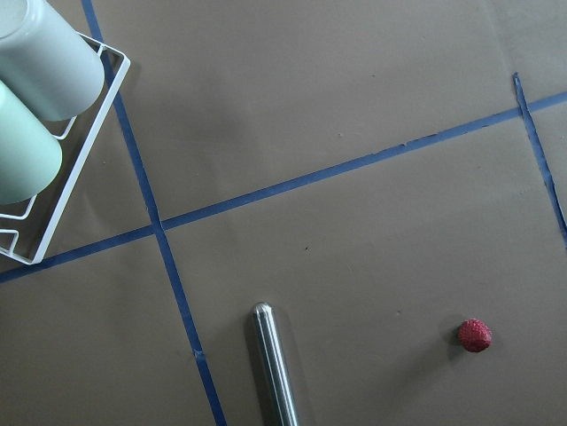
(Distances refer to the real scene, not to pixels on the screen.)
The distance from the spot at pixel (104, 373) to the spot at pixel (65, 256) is 5 in.
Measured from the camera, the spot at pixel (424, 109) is 17 in away.
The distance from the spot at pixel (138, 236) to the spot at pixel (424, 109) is 13 in.
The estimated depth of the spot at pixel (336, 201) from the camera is 17 in.
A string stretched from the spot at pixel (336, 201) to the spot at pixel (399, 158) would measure 3 in.
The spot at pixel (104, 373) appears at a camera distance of 16 in.
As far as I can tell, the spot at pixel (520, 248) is 17 in from the camera.
